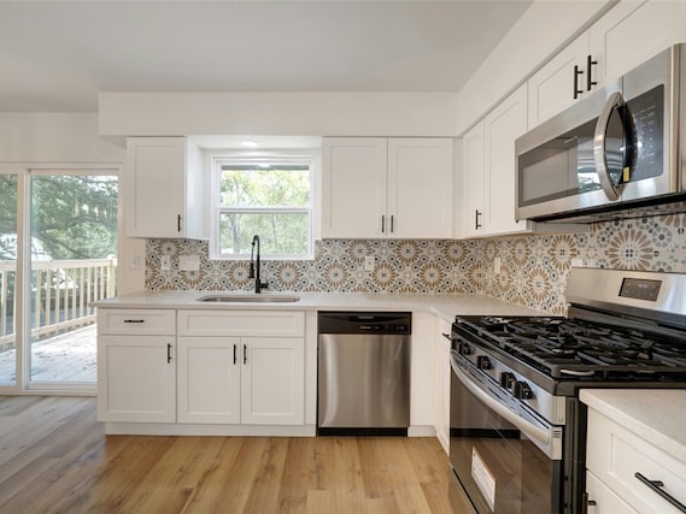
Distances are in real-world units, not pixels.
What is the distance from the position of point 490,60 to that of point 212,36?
1522 mm

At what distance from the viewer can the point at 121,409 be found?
2.33 metres

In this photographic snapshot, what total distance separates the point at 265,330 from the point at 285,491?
0.89m

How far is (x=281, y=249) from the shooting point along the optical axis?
10.1 feet

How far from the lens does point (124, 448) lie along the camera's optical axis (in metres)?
2.22

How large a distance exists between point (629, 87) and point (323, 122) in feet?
6.07

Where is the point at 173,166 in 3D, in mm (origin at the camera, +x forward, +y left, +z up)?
(2634, 1233, 654)

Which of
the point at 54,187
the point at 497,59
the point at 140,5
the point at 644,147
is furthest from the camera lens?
the point at 54,187

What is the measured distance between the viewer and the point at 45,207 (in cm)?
307

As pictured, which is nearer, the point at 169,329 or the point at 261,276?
the point at 169,329

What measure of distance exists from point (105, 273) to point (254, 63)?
7.15 feet

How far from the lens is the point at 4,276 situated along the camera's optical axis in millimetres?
3015

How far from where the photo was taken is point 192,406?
2.35 m

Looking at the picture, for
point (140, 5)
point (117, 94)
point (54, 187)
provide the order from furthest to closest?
point (54, 187), point (117, 94), point (140, 5)

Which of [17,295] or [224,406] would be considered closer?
[224,406]

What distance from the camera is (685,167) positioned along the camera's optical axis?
95cm

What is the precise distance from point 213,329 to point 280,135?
141cm

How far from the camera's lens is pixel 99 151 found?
9.87 ft

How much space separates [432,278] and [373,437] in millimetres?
1269

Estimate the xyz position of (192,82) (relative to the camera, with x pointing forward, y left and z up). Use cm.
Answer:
(242, 100, 116)

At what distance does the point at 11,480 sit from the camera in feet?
6.20

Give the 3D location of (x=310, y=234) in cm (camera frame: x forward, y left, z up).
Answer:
(308, 28, 19)
